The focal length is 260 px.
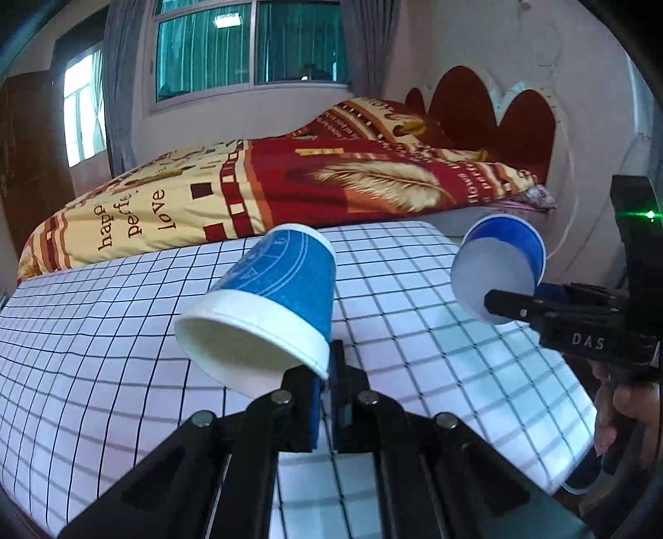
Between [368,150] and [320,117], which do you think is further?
[320,117]

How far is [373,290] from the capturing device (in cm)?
33.7

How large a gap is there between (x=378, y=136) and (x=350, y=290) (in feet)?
3.794

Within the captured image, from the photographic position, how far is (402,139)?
111.6cm

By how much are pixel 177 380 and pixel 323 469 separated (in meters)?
0.170

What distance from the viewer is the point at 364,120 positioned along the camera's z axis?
3.931 feet

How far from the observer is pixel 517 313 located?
0.131 meters

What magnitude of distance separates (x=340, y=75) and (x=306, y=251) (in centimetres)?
215.9

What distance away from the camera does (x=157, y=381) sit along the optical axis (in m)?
0.214

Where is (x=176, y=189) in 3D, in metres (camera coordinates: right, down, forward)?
(-0.310, -0.196, 0.442)

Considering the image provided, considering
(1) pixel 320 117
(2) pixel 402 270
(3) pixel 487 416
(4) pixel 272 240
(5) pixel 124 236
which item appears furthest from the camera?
(1) pixel 320 117

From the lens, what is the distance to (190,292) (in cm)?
33.7

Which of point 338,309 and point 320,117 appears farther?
point 320,117

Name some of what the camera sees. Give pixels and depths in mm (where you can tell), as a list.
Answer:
- checked table (104, 332)
- light blue paper cup (282, 282): 96 mm

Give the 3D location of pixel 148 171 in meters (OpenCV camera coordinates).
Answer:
(-0.753, -0.477, 0.814)

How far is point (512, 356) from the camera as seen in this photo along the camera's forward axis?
229 mm

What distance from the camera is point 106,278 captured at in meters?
0.358

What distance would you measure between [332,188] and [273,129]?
149.2cm
